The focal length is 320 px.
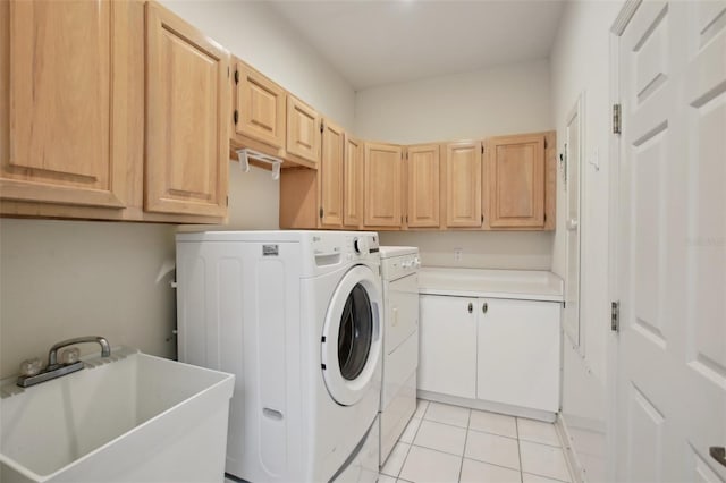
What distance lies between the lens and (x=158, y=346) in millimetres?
1475

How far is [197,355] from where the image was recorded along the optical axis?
4.47ft

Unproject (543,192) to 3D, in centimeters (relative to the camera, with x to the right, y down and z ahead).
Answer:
(148, -40, 259)

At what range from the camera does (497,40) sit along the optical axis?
8.39 feet

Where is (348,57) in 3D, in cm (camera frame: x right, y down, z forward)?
(-13, -167, 286)

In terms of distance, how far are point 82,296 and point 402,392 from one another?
67.8 inches

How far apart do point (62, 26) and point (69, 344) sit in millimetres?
957

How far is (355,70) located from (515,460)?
3.34 meters

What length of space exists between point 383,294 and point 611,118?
1.24 metres

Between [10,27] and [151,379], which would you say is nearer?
[10,27]

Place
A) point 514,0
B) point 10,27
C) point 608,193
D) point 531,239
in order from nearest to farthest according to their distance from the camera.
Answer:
point 10,27 < point 608,193 < point 514,0 < point 531,239

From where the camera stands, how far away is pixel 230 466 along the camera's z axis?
4.17 feet

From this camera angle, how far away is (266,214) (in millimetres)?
2211

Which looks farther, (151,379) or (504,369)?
(504,369)

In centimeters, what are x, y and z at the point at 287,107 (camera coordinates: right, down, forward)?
(-45, -79, 187)

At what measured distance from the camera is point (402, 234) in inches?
132

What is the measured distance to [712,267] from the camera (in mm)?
671

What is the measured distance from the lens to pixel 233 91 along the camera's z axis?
4.91 ft

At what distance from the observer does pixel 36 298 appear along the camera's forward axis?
1.09 meters

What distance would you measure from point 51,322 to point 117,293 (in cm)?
23

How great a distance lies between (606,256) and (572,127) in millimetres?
1005

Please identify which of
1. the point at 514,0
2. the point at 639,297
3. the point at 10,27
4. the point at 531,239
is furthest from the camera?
the point at 531,239

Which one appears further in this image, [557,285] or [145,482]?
[557,285]
